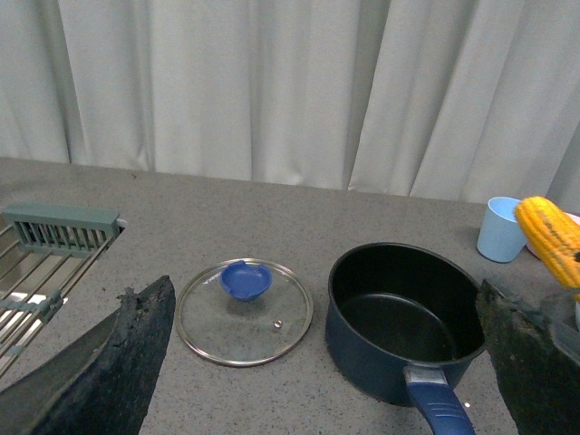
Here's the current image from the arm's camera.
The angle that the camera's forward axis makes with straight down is 57°.
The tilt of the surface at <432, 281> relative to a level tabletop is 88°.
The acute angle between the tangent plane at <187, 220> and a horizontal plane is 0°.
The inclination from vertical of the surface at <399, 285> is 2°.
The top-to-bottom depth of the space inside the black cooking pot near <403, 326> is 3.1 inches.
